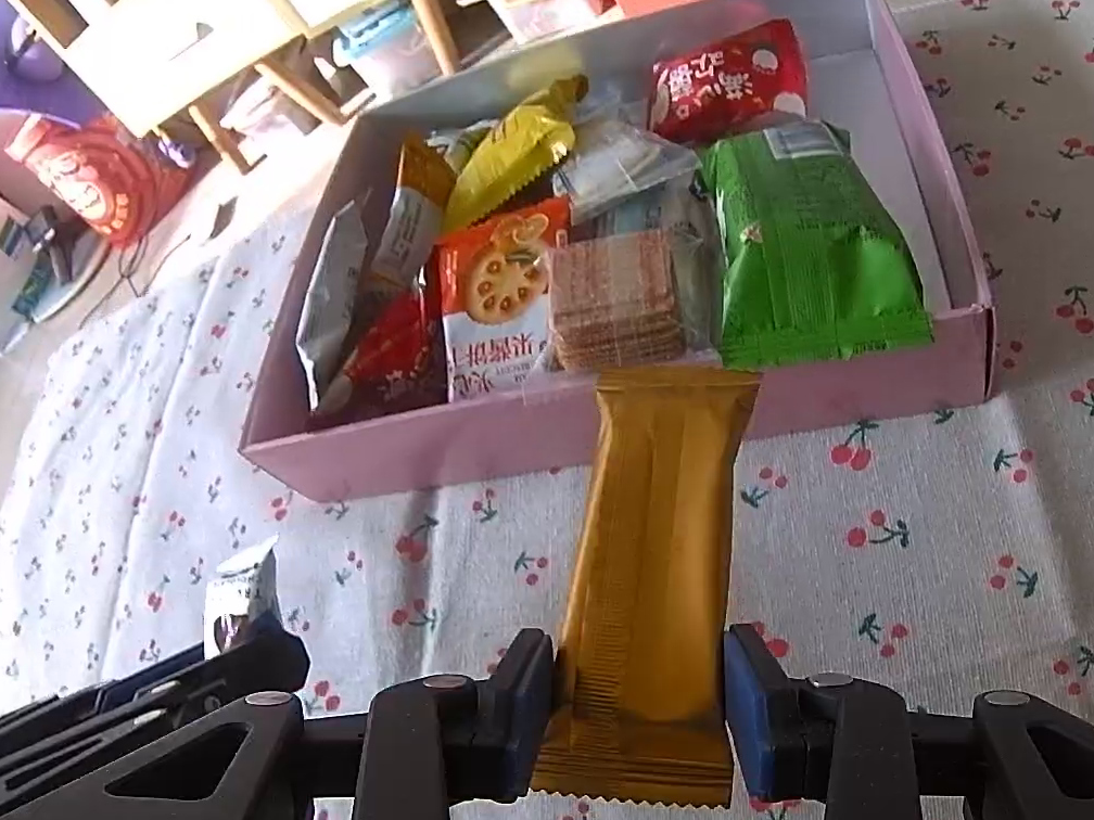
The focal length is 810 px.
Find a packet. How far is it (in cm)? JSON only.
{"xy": [638, 728], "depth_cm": 12.6}
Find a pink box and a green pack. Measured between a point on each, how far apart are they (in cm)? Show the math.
Pink box: pixel (867, 91), depth ~ 30.5 cm
Green pack: pixel (819, 268), depth ~ 19.9 cm
Difference in the image plane ~ 11.5 cm
Depth difference = 30.5 - 19.9 = 10.6 cm
Straight-line distance = sqrt(difference in the image plane**2 + depth difference**2) = sqrt(11.5**2 + 10.6**2) = 15.6 cm
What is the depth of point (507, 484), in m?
0.273
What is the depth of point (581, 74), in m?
0.340
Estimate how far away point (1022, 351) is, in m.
0.227
